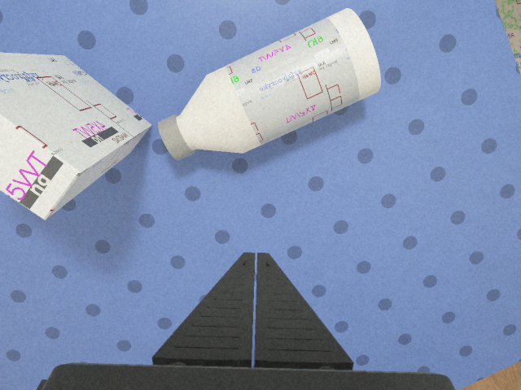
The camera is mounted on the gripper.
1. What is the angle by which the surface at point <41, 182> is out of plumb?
about 90 deg
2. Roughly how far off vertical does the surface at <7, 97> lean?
about 0 deg
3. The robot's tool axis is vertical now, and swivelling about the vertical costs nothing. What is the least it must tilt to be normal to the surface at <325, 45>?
about 30 deg
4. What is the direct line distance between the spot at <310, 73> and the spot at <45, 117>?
about 6in
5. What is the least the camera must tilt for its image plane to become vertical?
about 72 deg
